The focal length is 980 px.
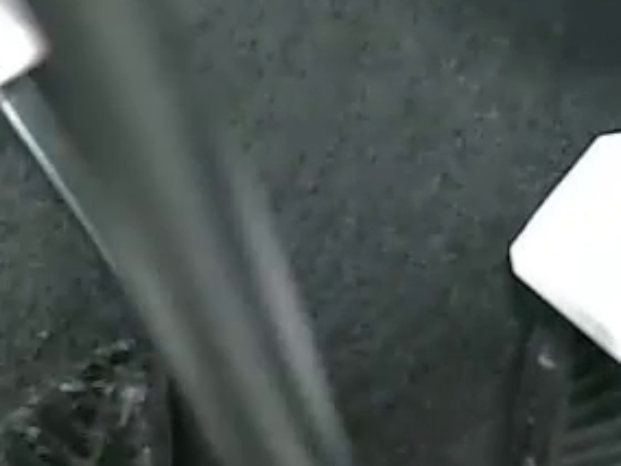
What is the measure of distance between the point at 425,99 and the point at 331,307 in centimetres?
2.8

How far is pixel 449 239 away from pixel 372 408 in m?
0.024

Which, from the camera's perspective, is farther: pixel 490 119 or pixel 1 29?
pixel 490 119

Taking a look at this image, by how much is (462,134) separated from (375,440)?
4.0cm

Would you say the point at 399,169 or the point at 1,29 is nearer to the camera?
the point at 1,29

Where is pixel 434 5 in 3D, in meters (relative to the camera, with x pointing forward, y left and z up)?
(0.115, -0.014, 0.026)

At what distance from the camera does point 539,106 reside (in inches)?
4.71

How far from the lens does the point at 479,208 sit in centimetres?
12.2

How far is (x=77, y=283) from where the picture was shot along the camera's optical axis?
0.109m

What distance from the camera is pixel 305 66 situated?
0.375 ft

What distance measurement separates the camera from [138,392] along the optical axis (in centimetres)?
11.3

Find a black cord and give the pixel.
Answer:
(158, 213)

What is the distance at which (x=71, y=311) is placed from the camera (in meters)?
0.110

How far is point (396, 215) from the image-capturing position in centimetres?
12.0

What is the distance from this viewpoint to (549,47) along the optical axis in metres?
0.118

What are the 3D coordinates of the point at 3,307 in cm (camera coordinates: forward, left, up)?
(10.8, 3.4, -0.8)

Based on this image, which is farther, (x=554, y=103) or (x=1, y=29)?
(x=554, y=103)
